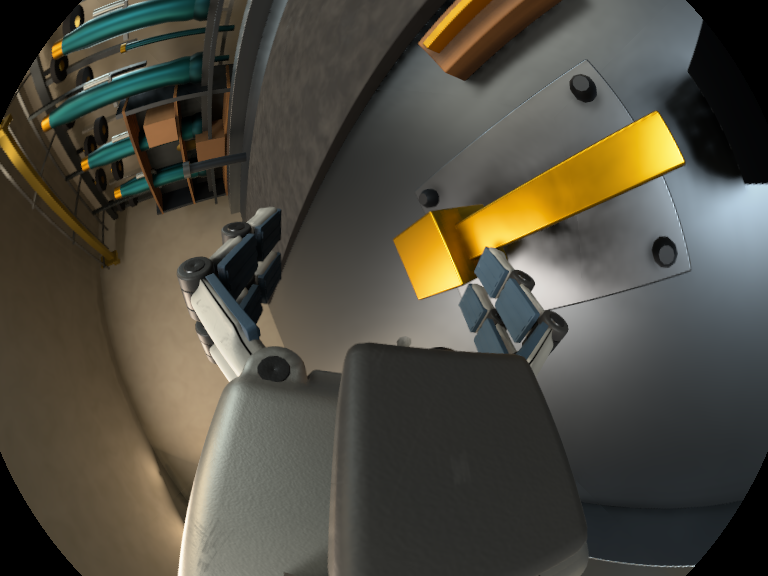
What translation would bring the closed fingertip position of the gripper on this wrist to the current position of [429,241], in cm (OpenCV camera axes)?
(3.3, -1.5, 1.9)

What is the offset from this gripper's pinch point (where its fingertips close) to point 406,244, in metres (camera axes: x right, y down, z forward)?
(0.019, -0.017, 0.038)

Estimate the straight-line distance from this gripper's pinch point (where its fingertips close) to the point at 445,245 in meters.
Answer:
0.044

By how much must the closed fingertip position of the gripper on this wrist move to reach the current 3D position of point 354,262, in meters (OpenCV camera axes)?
(-0.057, -0.035, 0.354)

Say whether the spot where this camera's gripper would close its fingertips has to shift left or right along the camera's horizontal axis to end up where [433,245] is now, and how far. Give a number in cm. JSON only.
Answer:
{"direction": "right", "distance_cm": 3.6}

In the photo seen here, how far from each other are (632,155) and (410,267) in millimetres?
166

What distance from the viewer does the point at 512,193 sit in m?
0.124

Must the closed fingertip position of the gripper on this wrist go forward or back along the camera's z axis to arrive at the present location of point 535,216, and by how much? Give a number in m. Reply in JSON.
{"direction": "back", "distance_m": 0.031}

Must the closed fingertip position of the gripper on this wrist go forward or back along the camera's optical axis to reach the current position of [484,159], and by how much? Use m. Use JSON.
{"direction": "forward", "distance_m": 0.034}

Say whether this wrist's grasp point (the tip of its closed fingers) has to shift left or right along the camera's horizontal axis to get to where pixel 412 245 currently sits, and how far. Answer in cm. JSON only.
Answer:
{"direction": "right", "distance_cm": 2.3}

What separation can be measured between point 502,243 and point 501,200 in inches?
1.04

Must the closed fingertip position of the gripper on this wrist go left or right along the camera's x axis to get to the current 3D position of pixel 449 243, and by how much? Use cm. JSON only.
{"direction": "right", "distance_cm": 4.5}

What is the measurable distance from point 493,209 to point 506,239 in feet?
0.065

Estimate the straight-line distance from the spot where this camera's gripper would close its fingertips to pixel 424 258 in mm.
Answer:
42

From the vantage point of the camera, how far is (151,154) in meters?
1.690

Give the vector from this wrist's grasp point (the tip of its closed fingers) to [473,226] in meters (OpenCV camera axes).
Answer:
(0.061, -0.024, 0.005)

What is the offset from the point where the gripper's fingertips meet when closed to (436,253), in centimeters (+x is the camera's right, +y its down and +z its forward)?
(3.8, -0.7, 1.7)

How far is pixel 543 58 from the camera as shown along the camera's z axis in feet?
0.402

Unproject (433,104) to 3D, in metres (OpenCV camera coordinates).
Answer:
(0.058, -0.215, 0.237)

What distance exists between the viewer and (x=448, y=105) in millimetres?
223
